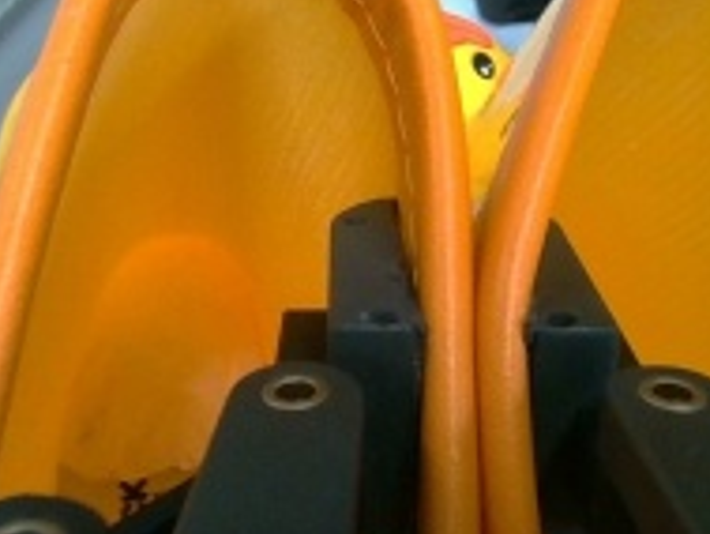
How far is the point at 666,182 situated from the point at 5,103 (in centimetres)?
27.8

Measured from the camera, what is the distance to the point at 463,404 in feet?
0.284

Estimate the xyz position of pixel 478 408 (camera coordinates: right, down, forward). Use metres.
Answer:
(0.014, 0.015, 0.088)

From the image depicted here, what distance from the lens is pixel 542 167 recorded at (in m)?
0.097

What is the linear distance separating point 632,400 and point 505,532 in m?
0.019

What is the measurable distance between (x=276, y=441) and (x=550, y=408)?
0.032 meters

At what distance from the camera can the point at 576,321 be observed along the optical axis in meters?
0.087

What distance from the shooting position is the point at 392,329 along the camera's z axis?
86 millimetres

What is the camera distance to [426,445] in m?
0.086

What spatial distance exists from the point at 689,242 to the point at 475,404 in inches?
4.69

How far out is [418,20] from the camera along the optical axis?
0.115 meters

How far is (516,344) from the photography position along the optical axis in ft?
0.289

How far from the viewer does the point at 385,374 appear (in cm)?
8.6

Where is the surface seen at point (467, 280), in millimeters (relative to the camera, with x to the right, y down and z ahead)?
(13, 2, 93)

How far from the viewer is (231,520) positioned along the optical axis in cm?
6.2

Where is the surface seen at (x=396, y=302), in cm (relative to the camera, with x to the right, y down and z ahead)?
(0.5, 0.4, 9.2)
